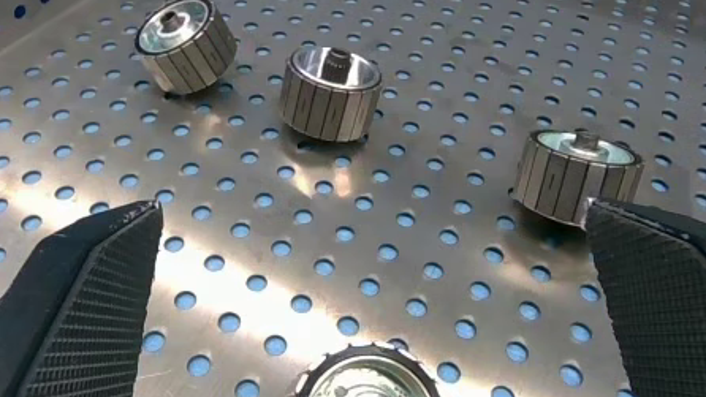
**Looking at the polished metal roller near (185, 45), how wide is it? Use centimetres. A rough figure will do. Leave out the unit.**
4

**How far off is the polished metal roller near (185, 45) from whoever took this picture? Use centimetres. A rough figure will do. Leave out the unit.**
25

